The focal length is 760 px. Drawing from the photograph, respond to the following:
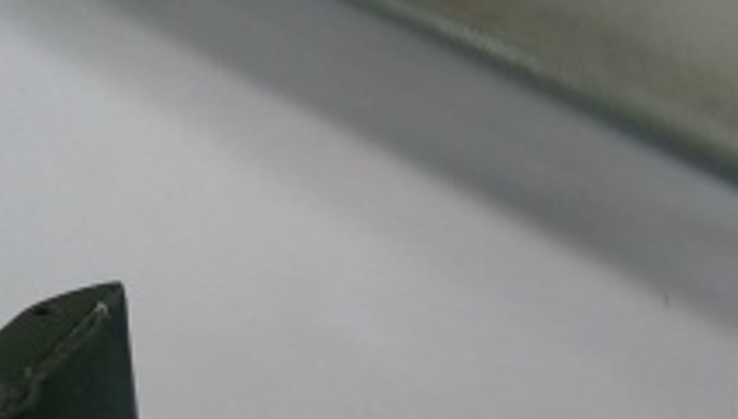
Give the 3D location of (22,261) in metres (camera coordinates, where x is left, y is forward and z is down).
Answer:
(0.098, 0.214, 0.015)

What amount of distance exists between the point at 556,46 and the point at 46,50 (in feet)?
0.572

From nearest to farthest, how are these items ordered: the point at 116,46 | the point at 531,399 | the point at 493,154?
the point at 531,399 → the point at 493,154 → the point at 116,46

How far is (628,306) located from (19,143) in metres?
0.191

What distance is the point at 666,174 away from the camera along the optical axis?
21.5 centimetres

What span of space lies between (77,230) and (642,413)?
0.530ft

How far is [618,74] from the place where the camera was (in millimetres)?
237

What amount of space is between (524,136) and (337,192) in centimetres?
5.8

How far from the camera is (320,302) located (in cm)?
19.8

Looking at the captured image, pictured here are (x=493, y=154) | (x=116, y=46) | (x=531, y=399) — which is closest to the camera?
(x=531, y=399)

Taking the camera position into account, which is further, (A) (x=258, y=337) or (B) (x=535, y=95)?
(B) (x=535, y=95)

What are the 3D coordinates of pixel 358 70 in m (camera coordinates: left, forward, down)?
(0.003, 0.250, -0.044)

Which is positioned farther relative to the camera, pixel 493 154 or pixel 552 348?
pixel 493 154

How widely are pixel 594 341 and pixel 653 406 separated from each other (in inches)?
0.83

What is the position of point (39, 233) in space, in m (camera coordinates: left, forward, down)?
(0.096, 0.220, 0.007)

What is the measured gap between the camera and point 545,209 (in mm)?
211

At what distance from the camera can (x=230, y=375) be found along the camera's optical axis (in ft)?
0.615

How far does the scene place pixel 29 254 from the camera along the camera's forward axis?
216 millimetres

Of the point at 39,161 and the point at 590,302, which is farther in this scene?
the point at 39,161

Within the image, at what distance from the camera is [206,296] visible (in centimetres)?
20.2

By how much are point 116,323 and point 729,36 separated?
22.4 cm

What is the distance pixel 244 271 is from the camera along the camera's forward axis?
0.676 ft

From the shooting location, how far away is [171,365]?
191mm
